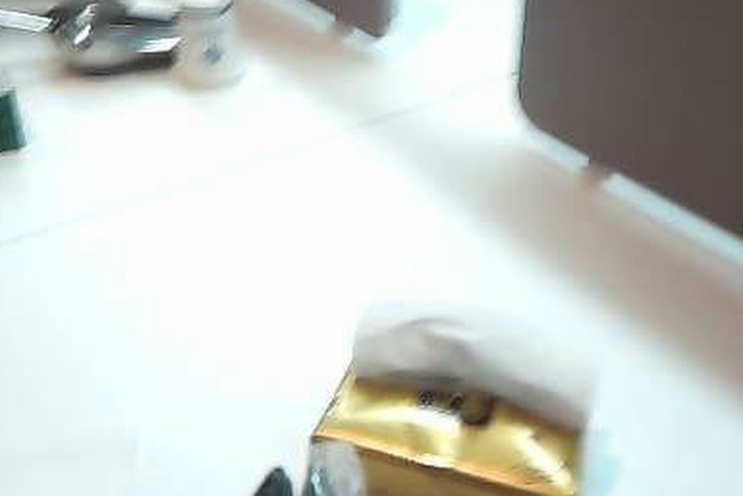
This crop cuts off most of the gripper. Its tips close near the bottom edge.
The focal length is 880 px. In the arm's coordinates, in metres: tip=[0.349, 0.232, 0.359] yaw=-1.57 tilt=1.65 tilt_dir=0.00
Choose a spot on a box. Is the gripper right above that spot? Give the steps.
Box: at (477, 481)
Going straight down, the gripper lands: below the image
Error right in the image ≈ 0.062 m
Error up in the image ≈ 0.235 m
Image right, in the arm's axes = (cos(yaw), sin(yaw)) = (cos(-1.57), sin(-1.57)) = (0.001, -1.000)
Image up, in the arm's axes = (-sin(yaw), cos(yaw)) = (1.000, 0.001)
Move = error right · image right + error up · image up = 0.062 · (0.001, -1.000) + 0.235 · (1.000, 0.001) = (0.235, -0.062) m
Goal = tip + move = (0.349, 0.232) + (0.235, -0.062) = (0.584, 0.170) m
Length of the move = √(0.235² + (-0.062)²) = 0.243 m
Lined up (within 0.02 m)? 0.243 ≥ 0.02, so no
